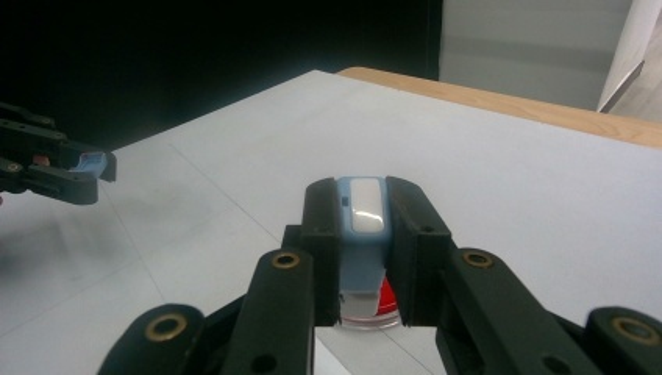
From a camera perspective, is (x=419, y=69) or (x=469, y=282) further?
(x=419, y=69)

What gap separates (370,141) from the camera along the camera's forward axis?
0.387 meters

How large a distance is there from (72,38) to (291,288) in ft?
2.013

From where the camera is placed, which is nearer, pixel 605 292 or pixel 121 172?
pixel 605 292

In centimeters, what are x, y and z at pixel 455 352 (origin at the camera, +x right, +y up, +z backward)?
(2.5, -3.3, -6.8)

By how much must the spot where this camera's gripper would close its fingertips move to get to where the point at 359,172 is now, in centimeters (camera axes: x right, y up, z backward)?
(2.1, 2.1, -22.8)

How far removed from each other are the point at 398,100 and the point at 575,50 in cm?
129.8

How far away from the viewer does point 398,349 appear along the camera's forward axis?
0.627 ft

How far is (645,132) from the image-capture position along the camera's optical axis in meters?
0.356

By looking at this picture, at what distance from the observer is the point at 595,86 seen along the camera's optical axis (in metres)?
1.346

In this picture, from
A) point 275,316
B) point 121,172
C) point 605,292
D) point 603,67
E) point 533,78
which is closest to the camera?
point 275,316

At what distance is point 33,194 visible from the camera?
0.393 metres

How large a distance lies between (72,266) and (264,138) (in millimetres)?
237

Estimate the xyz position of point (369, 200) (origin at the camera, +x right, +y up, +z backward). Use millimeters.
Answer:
(11, -4, -93)

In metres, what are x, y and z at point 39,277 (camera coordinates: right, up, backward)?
(-0.243, -0.075, -0.282)

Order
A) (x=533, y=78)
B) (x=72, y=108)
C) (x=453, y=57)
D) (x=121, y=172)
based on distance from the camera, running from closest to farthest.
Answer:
(x=121, y=172)
(x=72, y=108)
(x=533, y=78)
(x=453, y=57)

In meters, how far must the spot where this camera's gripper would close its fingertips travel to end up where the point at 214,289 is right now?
0.176

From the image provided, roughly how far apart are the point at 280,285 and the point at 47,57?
0.601 meters

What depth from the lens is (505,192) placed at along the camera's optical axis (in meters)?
0.285

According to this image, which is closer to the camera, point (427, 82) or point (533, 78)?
point (427, 82)

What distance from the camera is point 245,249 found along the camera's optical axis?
0.275 metres

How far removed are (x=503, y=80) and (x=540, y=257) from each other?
156.8cm

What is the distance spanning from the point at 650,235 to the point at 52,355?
406 mm

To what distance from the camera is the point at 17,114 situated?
10.14 inches

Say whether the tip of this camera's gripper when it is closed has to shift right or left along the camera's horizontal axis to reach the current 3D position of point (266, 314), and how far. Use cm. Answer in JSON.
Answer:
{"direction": "left", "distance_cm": 1.9}

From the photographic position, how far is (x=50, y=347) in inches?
8.86

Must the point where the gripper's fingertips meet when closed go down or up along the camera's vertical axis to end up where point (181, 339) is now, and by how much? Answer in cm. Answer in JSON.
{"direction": "down", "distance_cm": 1.8}
